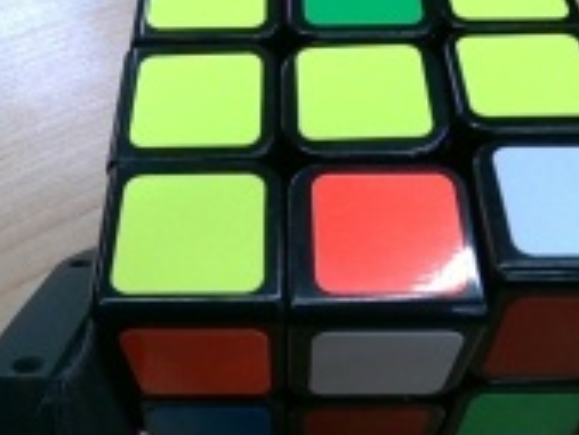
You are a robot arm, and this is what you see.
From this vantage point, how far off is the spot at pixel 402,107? Roughly 8 centimetres.
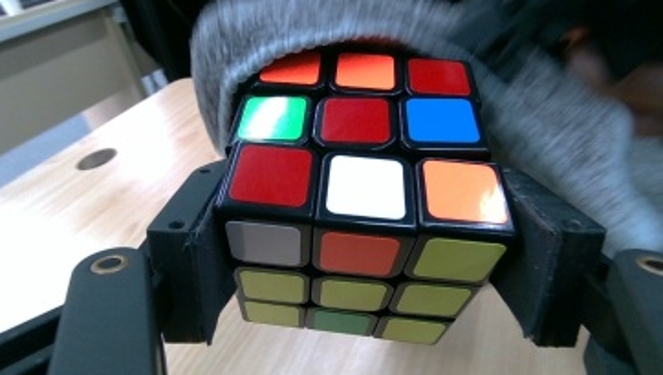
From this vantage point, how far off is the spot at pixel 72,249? Roughly 34 centimetres.
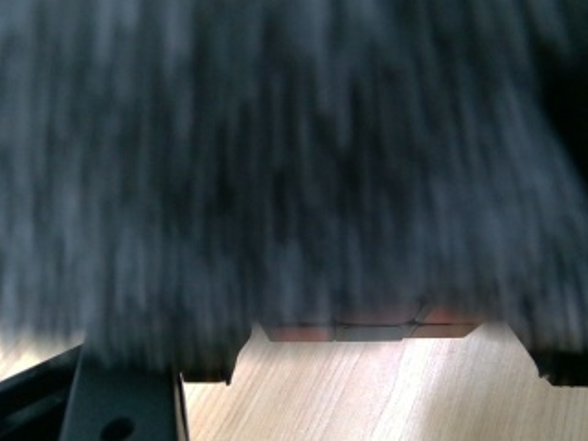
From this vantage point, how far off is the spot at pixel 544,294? Roughly 6 centimetres.
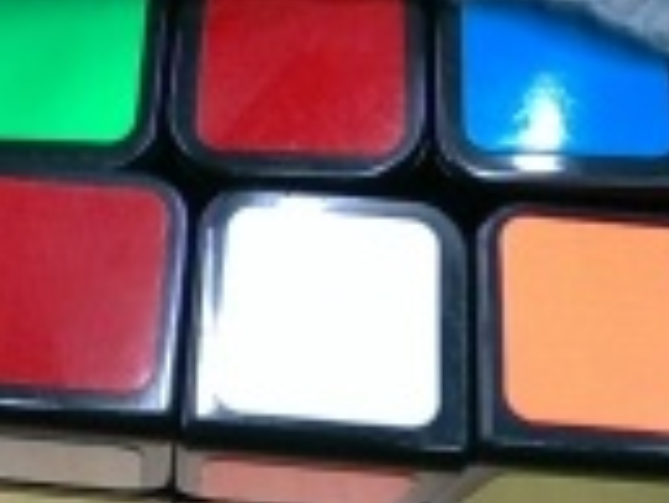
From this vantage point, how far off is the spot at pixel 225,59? Roughly 9 centimetres.
